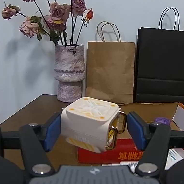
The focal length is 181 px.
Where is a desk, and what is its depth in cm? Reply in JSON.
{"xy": [19, 118], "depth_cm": 55.1}
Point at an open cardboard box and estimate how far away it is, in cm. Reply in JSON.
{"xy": [154, 111], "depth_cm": 56.5}
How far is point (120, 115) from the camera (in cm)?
14.7
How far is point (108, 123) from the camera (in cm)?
12.7
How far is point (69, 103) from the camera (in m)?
0.740
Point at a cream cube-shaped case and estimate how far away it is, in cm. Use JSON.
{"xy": [89, 124], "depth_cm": 13.1}
